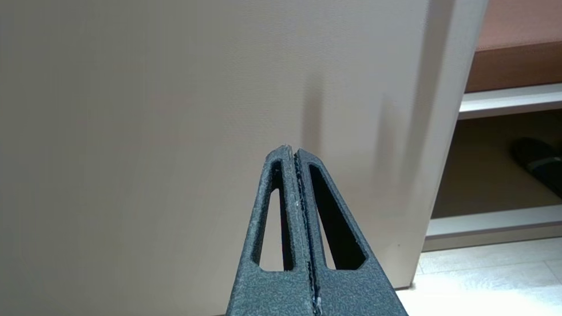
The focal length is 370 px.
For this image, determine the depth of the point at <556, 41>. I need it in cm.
68.4
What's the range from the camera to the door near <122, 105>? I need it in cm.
49.9
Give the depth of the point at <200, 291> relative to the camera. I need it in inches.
30.4
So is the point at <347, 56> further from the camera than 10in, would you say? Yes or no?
Yes
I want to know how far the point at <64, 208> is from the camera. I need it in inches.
23.4
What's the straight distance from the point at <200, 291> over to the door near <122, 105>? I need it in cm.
45.1
